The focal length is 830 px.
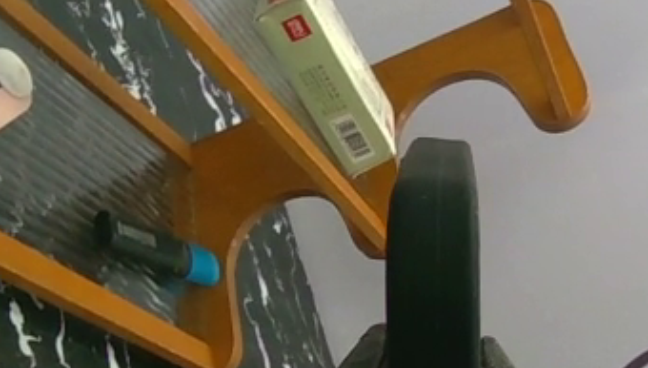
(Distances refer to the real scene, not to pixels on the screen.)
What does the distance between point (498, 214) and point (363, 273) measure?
0.151 meters

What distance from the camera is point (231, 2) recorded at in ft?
1.435

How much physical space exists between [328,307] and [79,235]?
37.8 cm

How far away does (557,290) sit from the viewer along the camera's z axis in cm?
77.2

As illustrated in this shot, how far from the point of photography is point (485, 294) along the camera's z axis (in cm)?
79.7

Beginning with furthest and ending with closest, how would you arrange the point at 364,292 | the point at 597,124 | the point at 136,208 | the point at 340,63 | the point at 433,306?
the point at 364,292, the point at 597,124, the point at 136,208, the point at 340,63, the point at 433,306

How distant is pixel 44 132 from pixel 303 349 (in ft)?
1.074

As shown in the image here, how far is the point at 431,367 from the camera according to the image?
102 millimetres

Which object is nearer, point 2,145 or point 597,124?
point 2,145

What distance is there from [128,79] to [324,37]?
0.244 meters

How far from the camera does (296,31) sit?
1.492 ft

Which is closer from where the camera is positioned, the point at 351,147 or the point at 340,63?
the point at 340,63

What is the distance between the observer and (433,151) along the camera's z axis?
119 mm

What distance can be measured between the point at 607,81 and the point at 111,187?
48.7 centimetres

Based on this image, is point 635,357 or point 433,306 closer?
point 433,306

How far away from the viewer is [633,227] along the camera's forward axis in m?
0.755

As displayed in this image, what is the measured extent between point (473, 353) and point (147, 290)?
454 mm

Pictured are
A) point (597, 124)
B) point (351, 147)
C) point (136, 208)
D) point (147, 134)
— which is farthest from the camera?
point (597, 124)

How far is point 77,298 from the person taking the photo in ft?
1.455

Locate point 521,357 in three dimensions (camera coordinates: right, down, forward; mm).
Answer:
(192, 168, 773)

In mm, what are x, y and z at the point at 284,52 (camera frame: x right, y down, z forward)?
(-19, -70, 462)

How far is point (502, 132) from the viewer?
2.693 ft

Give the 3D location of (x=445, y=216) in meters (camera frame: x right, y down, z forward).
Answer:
(0.016, 0.004, 0.106)
